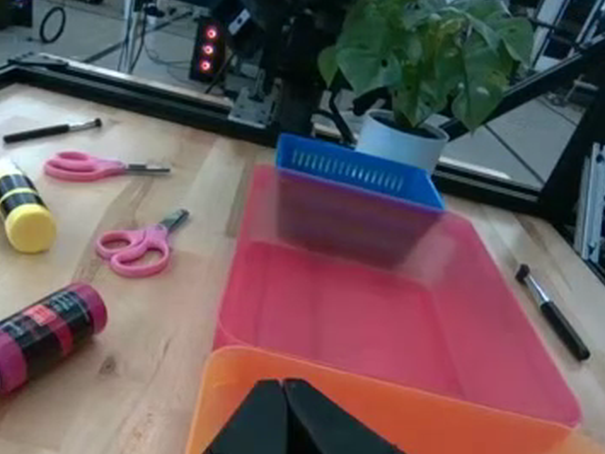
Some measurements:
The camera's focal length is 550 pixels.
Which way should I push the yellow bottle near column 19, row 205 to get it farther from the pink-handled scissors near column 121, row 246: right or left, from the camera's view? left
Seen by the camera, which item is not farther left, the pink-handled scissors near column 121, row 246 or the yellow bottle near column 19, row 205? the pink-handled scissors
